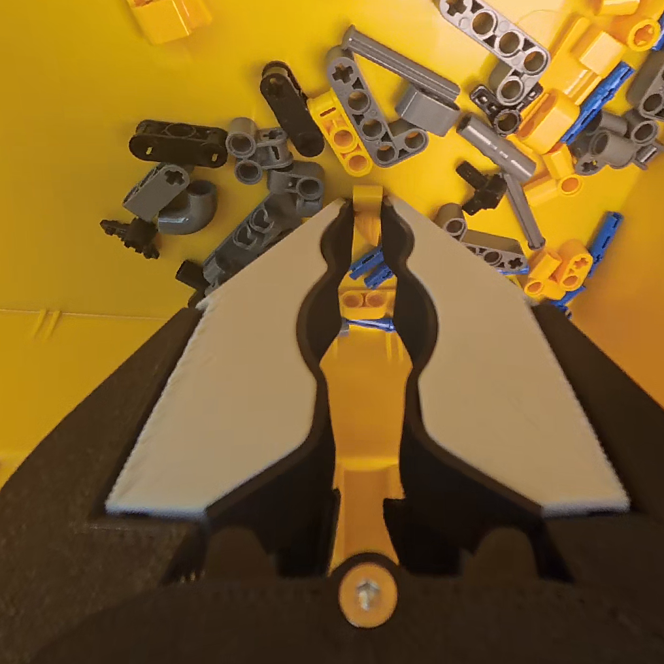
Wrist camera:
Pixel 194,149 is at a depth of 129 millimetres.
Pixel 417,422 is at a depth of 75 millimetres.
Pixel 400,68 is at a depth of 115 millimetres.
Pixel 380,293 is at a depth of 172 millimetres.
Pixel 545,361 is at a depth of 83 millimetres.
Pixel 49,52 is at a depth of 119 millimetres.
